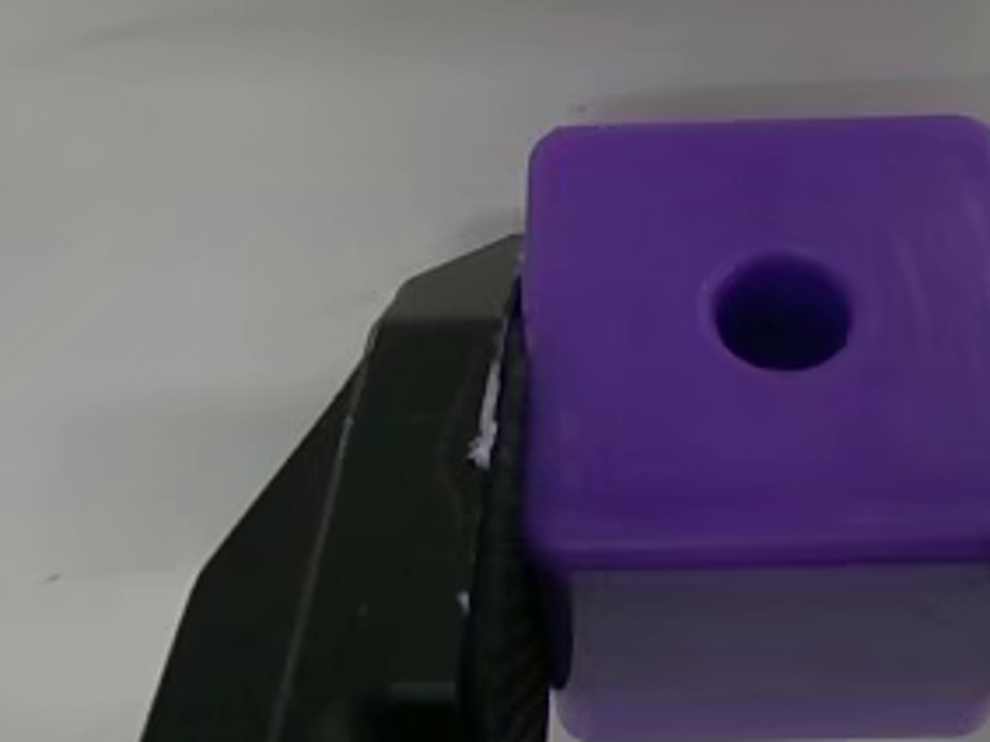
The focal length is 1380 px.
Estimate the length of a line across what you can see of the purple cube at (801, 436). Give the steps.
True size: about 3.8 cm
Edges: (793, 124), (810, 737)
Size in the image = sqrt((810 - 793)^2 + (737 - 124)^2) = 613 px
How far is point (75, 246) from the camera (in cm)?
9.0
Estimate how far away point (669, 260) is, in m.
0.079
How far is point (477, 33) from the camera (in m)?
0.086
